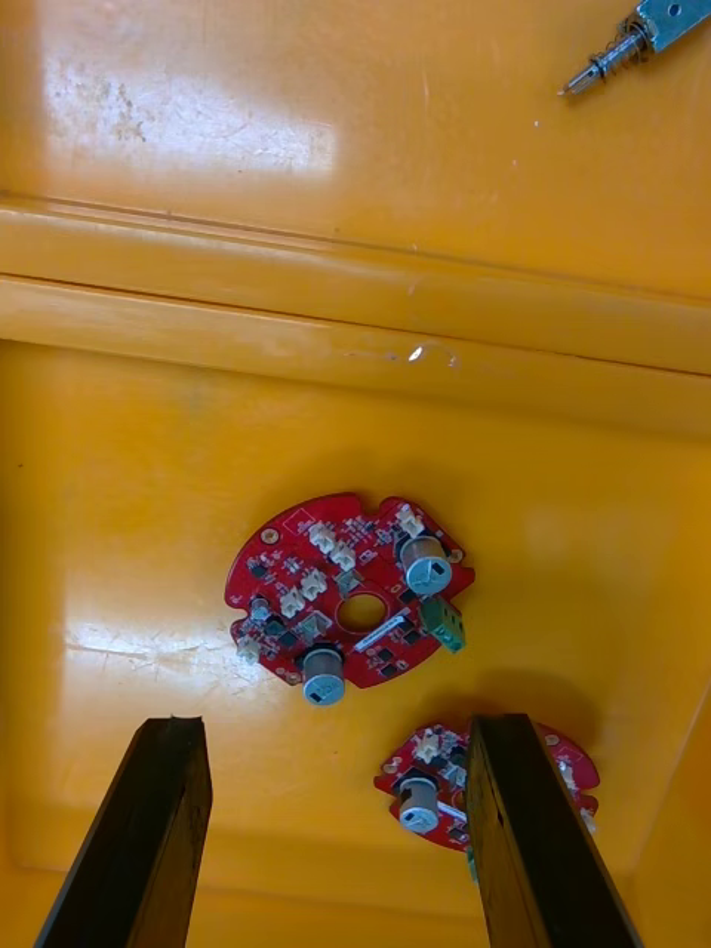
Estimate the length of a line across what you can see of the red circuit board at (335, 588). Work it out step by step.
Actual span ~ 8.8 cm
Opposite edges: (227, 584), (456, 594)
Span in the image = sqrt((456 - 227)**2 + (594 - 584)**2) = 229 px
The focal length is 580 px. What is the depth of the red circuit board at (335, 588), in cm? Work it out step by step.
Depth = focal length * actual span / span in the image = 580 * 8.8 / 229 = 22.3 cm
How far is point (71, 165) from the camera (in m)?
0.187
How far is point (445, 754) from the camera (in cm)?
24.2
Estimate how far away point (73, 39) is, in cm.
17.6
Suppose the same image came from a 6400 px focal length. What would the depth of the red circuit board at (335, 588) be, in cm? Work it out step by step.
Depth = focal length * actual span / span in the image = 6400 * 8.8 / 229 = 245.9 cm
